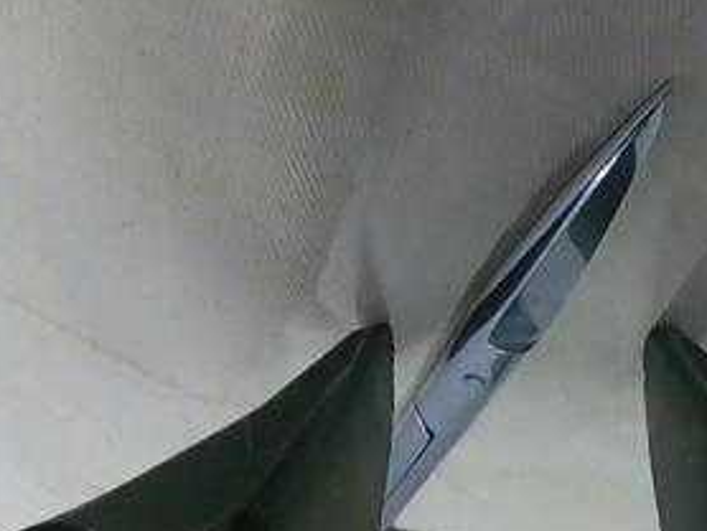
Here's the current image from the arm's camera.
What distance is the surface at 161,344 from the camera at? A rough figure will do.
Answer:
7 in
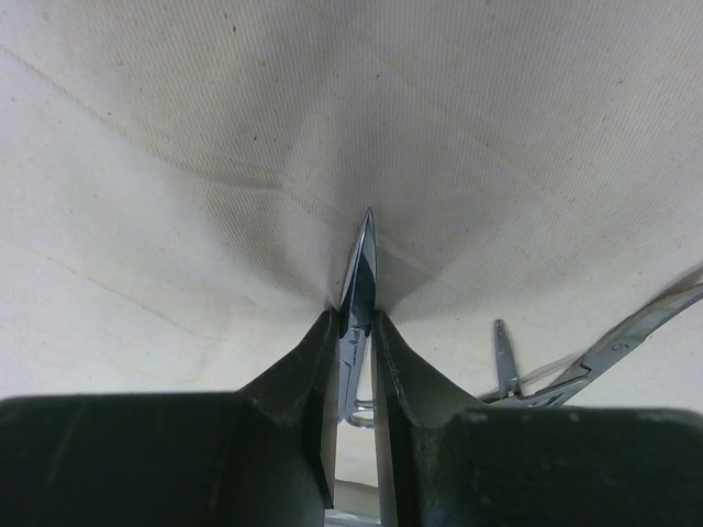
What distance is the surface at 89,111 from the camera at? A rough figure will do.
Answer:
3 in
